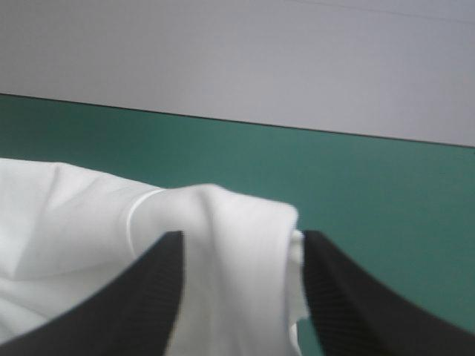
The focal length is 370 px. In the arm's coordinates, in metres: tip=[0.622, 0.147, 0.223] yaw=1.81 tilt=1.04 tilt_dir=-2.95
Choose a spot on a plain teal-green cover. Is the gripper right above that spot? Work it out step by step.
Plain teal-green cover: at (393, 200)
Where the gripper would land: (217, 348)
Gap right in the image ≈ 0.141 m
Gap up in the image ≈ 0.118 m
Image right, in the arm's axes = (cos(yaw), sin(yaw)) = (cos(1.81), sin(1.81)) = (-0.237, 0.972)
Image up, in the arm's axes = (-sin(yaw), cos(yaw)) = (-0.972, -0.237)
Move = gap right * image right + gap up * image up = 0.141 * (-0.237, 0.972) + 0.118 * (-0.972, -0.237) = (-0.148, 0.109) m
New position = tip + move = (0.622, 0.147) + (-0.148, 0.109) = (0.474, 0.256) m
Distance to move = sqrt((-0.148)^2 + 0.109^2) = 0.184 m
Lined up (within 0.02 m)? 0.184 >= 0.02, so no
